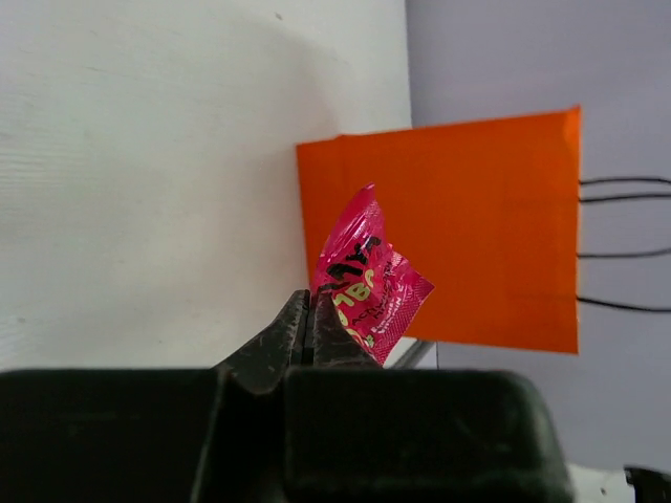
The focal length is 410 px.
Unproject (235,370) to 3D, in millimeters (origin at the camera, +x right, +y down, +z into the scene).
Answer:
(-18, 22, 78)

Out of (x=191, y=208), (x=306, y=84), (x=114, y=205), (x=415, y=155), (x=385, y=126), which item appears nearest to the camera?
(x=114, y=205)

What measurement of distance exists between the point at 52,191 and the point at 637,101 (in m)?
0.79

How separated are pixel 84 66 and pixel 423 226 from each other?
0.29 m

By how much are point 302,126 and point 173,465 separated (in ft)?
1.50

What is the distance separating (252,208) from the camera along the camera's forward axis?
39.0cm

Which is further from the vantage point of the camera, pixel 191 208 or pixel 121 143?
pixel 191 208

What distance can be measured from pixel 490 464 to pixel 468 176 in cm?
34.6

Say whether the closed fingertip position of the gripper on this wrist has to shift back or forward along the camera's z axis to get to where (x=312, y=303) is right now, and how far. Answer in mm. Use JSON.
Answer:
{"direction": "back", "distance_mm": 20}

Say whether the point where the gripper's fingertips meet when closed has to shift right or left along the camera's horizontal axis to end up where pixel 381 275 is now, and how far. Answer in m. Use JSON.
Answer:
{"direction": "right", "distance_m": 0.028}

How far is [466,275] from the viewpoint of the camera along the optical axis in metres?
0.36

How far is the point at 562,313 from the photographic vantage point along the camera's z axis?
0.32 meters

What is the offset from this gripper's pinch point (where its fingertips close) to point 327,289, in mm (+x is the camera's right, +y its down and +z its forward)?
(5, -4, 3)

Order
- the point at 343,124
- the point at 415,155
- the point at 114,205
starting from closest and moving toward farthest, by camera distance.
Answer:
the point at 114,205 < the point at 415,155 < the point at 343,124

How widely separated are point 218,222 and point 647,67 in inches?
27.41

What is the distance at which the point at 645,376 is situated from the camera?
69.5cm

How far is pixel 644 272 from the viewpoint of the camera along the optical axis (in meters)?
0.67

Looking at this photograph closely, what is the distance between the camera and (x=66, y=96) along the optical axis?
0.804 ft

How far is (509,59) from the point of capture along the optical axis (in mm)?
712

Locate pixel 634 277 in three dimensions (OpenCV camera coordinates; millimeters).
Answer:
(511, 36, 677)

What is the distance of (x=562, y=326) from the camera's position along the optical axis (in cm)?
32.9

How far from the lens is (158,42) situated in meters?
0.30

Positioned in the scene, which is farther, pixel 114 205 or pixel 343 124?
pixel 343 124

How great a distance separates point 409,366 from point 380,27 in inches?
22.90

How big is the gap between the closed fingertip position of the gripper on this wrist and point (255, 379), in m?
0.08

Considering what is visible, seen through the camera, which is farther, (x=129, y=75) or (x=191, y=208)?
(x=191, y=208)

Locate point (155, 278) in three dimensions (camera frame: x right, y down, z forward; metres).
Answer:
(-0.126, 0.017, 0.301)
